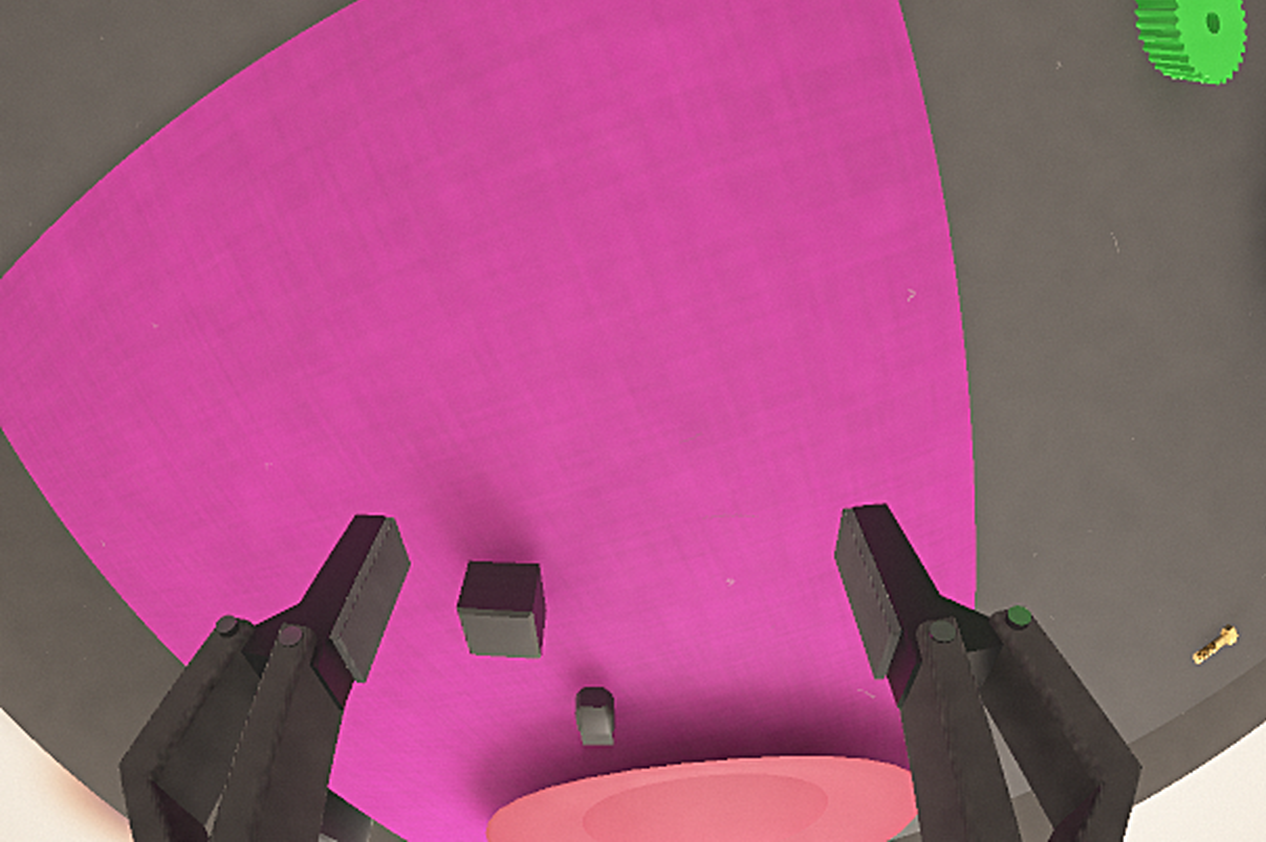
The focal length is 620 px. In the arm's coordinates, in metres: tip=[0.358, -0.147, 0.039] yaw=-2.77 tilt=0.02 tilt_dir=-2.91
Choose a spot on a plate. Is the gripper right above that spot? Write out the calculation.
Plate: at (719, 803)
Spot straight below the gripper: (618, 426)
Gap right in the image ≈ 0.035 m
Gap up in the image ≈ -0.244 m
Image right, in the arm's axes = (cos(yaw), sin(yaw)) = (cos(-2.77), sin(-2.77)) = (-0.932, -0.363)
Image up, in the arm's axes = (-sin(yaw), cos(yaw)) = (0.363, -0.932)
Move = gap right × image right + gap up × image up = 0.035 × (-0.932, -0.363) + (-0.244) × (0.363, -0.932) = (-0.121, 0.215) m
New position = tip + move = (0.358, -0.147) + (-0.121, 0.215) = (0.237, 0.068) m
Length of the move = √((-0.121)² + 0.215²) = 0.247 m
Lined up (within 0.02 m)? 0.247 ≥ 0.02, so no
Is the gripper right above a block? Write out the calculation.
Block: at (504, 608)
Spot straight below the gripper: (618, 426)
Gap right in the image ≈ -0.037 m
Gap up in the image ≈ -0.050 m
Image right, in the arm's axes = (cos(yaw), sin(yaw)) = (cos(-2.77), sin(-2.77)) = (-0.932, -0.363)
Image up, in the arm's axes = (-sin(yaw), cos(yaw)) = (0.363, -0.932)
Move = gap right × image right + gap up × image up = -0.037 × (-0.932, -0.363) + (-0.050) × (0.363, -0.932) = (0.016, 0.060) m
New position = tip + move = (0.358, -0.147) + (0.016, 0.060) = (0.374, -0.087) m
Length of the move = √(0.016² + 0.060²) = 0.062 m
Lined up (within 0.02 m)? 0.062 ≥ 0.02, so no
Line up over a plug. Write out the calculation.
Plug: at (596, 715)
Spot straight below the gripper: (618, 426)
Gap right in the image ≈ -0.017 m
Gap up in the image ≈ -0.123 m
Image right, in the arm's axes = (cos(yaw), sin(yaw)) = (cos(-2.77), sin(-2.77)) = (-0.932, -0.363)
Image up, in the arm's axes = (-sin(yaw), cos(yaw)) = (0.363, -0.932)
Move = gap right × image right + gap up × image up = -0.017 × (-0.932, -0.363) + (-0.123) × (0.363, -0.932) = (-0.029, 0.121) m
New position = tip + move = (0.358, -0.147) + (-0.029, 0.121) = (0.329, -0.026) m
Length of the move = √((-0.029)² + 0.121²) = 0.124 m
Lined up to begin with (within 0.02 m)? 0.124 ≥ 0.02, so no
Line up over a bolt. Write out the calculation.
Bolt: at (1216, 641)
Spot straight below the gripper: (618, 426)
Gap right in the image ≈ 0.374 m
Gap up in the image ≈ -0.212 m
Image right, in the arm's axes = (cos(yaw), sin(yaw)) = (cos(-2.77), sin(-2.77)) = (-0.932, -0.363)
Image up, in the arm's axes = (-sin(yaw), cos(yaw)) = (0.363, -0.932)
Move = gap right × image right + gap up × image up = 0.374 × (-0.932, -0.363) + (-0.212) × (0.363, -0.932) = (-0.426, 0.062) m
New position = tip + move = (0.358, -0.147) + (-0.426, 0.062) = (-0.068, -0.085) m
Length of the move = √((-0.426)² + 0.062²) = 0.430 m
Lined up to begin with (within 0.02 m)? 0.430 ≥ 0.02, so no
